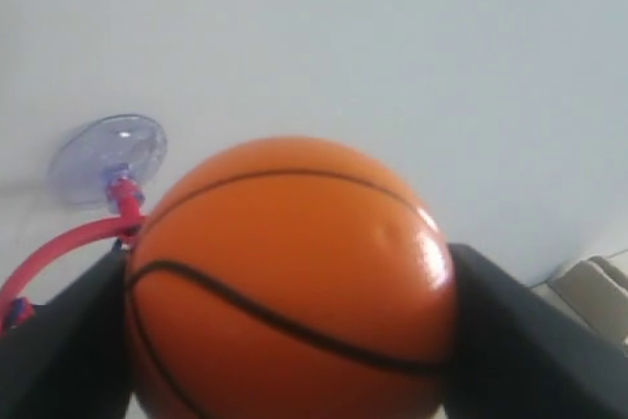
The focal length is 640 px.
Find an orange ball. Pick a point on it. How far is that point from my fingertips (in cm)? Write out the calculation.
Where the fingertips would meet: at (295, 322), depth ≈ 12.0 cm
Orange ball: at (291, 300), depth ≈ 9.5 cm
Ahead = object depth - fingertip depth = 9.5 - 12.0 = -2.5 cm
Right of the fingertips ≈ -0.1 cm
Down from the fingertips ≈ -1.0 cm
Total distance = √(ahead² + right² + down²) = √((-2.5)² + (-0.1)² + (-1.0)²) = 2.7 cm
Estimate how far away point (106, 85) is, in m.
0.18
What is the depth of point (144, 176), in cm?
21.3
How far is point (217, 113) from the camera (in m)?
0.21
